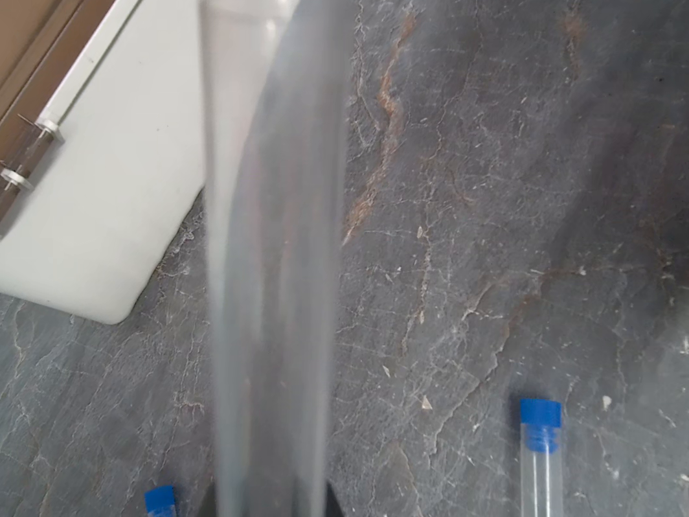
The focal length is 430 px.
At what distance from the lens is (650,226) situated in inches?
9.51

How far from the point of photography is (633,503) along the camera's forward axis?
0.202 metres

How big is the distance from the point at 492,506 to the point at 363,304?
0.352ft

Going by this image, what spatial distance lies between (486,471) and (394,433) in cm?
4.3

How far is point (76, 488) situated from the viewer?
9.80 inches

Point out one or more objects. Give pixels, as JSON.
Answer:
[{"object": "open test tube", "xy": [271, 221]}]

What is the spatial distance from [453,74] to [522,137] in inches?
2.45

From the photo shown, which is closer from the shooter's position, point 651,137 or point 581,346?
point 581,346

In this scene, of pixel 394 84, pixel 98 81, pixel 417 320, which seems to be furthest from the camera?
pixel 394 84

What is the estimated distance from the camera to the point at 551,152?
0.873ft

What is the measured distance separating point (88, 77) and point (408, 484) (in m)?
0.239

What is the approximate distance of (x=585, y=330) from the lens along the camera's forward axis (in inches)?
9.03

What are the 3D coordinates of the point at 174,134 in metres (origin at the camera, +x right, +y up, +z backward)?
(-0.106, 0.072, -0.256)

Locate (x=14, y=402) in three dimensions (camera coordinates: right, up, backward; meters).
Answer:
(-0.243, -0.100, -0.281)

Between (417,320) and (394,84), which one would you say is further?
(394,84)

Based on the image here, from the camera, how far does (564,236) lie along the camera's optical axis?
24.8 centimetres

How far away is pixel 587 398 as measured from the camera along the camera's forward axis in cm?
21.9

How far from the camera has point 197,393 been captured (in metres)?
0.255
